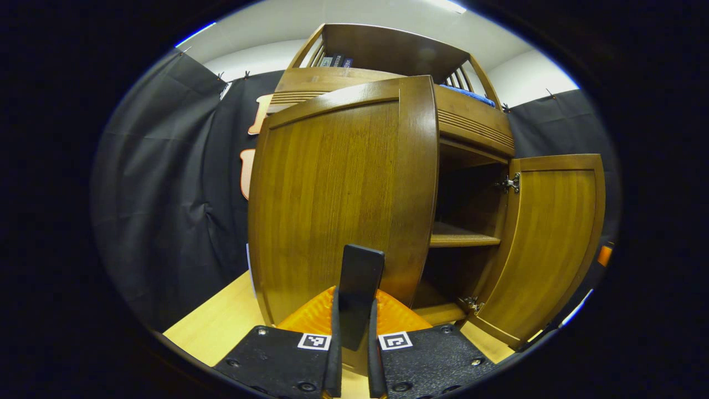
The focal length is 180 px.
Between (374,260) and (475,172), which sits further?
(475,172)

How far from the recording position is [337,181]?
0.542 ft

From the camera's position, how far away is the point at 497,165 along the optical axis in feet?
1.107

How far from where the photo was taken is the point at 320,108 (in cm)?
18.2

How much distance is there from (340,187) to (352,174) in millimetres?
17

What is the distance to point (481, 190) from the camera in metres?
0.417

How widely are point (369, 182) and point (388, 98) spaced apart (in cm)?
9.4

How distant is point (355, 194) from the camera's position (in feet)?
0.515

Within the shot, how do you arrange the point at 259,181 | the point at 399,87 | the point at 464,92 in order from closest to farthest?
the point at 399,87 → the point at 259,181 → the point at 464,92

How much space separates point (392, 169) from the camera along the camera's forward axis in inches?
5.62

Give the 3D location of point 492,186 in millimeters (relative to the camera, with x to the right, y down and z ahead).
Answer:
(366, -48, 362)

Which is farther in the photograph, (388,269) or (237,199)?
(237,199)

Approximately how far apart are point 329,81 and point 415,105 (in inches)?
9.35

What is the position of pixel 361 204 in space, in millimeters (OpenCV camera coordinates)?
(7, 2, 155)

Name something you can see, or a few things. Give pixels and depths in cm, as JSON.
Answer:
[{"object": "inner shelf", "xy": [462, 239], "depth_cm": 33.1}]

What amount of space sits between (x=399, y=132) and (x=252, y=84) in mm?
1207

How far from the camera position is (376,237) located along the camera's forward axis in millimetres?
147

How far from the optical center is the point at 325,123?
6.93 inches
